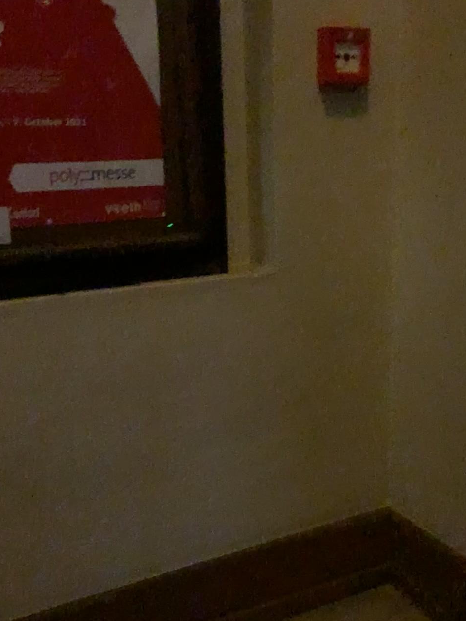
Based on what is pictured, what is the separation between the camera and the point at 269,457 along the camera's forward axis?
2.10 m

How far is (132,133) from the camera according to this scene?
1.88 meters

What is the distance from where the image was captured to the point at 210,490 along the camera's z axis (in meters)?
2.03

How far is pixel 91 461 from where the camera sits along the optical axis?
1862 millimetres

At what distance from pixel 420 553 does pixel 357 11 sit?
148 cm

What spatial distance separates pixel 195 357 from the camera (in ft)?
6.34

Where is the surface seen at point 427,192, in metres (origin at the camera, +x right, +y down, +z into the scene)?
(0.51, -0.31, 2.04)

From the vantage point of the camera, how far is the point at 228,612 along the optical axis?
2082 mm

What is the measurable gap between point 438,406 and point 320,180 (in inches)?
26.8

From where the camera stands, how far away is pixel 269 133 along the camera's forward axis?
1985mm

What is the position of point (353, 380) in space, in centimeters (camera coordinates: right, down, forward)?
(34, 20, 218)

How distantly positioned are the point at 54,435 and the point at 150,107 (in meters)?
0.81

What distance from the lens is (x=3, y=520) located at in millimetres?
1787

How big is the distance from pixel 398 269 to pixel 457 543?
746 mm

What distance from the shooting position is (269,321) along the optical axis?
2.01 m

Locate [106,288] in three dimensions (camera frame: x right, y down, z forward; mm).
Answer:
(-293, -52, 1816)

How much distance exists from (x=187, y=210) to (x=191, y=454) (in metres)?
0.61

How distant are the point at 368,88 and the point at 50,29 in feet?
2.63
